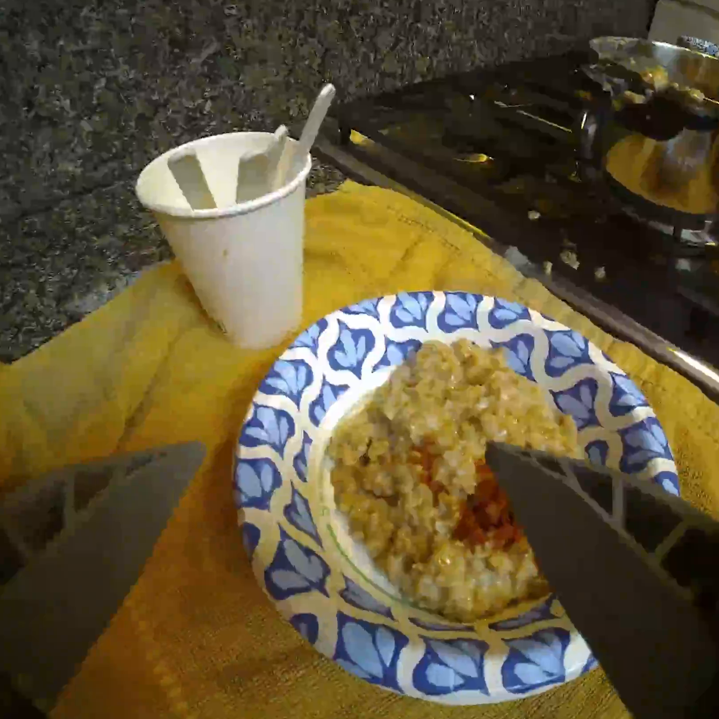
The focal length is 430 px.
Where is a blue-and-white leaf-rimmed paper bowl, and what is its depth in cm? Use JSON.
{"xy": [318, 575], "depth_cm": 14.3}
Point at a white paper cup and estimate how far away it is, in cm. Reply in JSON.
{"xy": [239, 252], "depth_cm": 20.5}
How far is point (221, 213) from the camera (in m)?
0.183
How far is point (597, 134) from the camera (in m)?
0.309
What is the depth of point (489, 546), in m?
0.159
